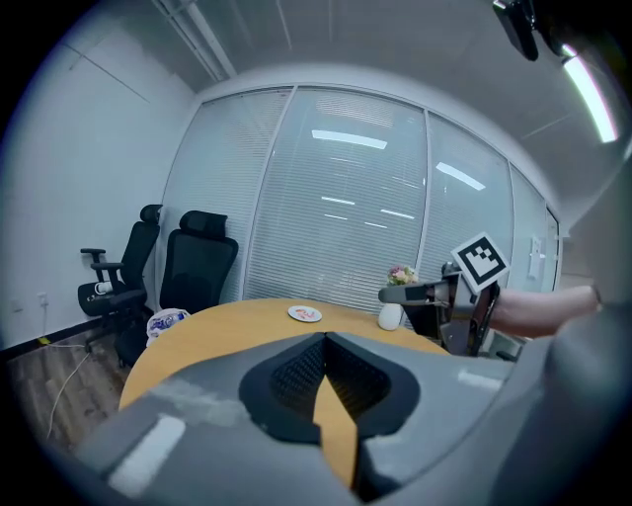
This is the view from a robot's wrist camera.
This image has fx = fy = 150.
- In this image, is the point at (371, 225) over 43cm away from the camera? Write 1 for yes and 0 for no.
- 1
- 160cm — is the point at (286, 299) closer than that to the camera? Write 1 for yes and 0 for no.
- 1
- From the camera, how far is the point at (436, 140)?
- 79cm.
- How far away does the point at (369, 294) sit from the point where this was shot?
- 88cm.
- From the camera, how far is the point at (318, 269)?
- 91cm.
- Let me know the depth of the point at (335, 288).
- 90cm.
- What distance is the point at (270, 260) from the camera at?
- 93cm.
